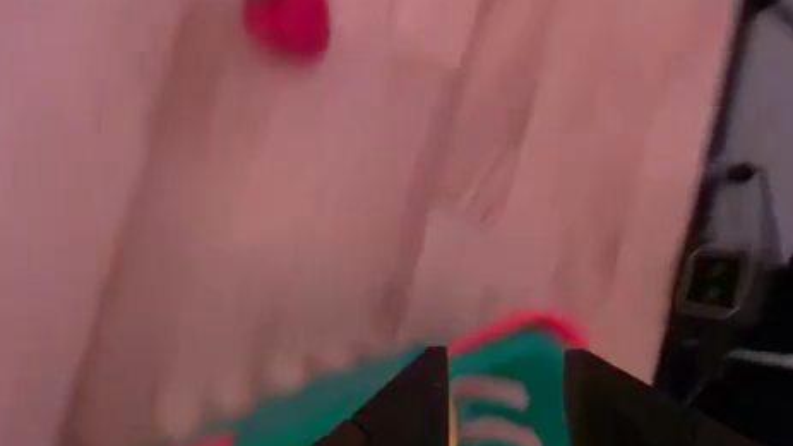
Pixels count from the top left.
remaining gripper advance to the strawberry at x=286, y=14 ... 16.7 centimeters
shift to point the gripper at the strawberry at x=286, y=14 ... left by 8.4 centimeters; up by 8.3 centimeters
